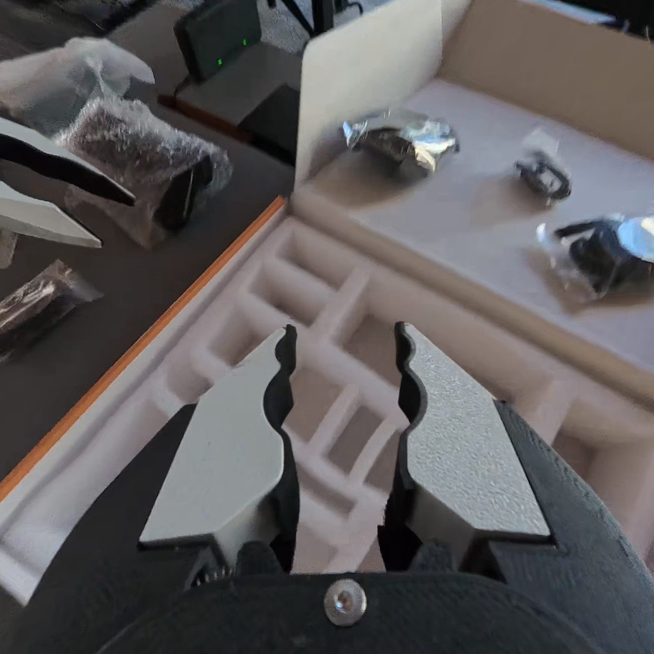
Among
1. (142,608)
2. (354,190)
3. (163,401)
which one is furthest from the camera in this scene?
(354,190)

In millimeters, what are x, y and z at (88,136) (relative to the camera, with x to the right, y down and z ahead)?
(-221, -175, 365)

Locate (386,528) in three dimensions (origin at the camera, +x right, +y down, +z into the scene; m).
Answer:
(0.037, 0.122, 0.196)

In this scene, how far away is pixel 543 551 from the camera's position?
0.054 meters

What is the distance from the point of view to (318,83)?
27.2cm

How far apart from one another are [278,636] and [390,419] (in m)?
0.181

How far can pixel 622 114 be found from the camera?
0.358 metres

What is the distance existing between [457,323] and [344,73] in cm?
21.3

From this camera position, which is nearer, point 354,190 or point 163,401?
point 163,401

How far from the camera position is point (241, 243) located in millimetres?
274

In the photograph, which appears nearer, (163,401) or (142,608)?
(142,608)

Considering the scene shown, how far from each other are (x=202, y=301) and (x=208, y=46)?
40.2 centimetres

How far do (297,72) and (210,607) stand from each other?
0.594m

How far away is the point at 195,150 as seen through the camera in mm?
378

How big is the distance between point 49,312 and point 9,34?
7.912 ft

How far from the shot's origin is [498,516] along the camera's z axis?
60 millimetres

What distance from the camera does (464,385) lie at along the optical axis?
0.096m

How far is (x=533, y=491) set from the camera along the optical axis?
0.211 ft

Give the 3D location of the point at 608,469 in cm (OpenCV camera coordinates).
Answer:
(19.6, 9.9, 21.9)

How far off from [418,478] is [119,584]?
5.5 cm

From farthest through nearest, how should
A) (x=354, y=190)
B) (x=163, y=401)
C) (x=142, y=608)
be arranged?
(x=354, y=190)
(x=163, y=401)
(x=142, y=608)

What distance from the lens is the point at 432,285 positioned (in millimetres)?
260
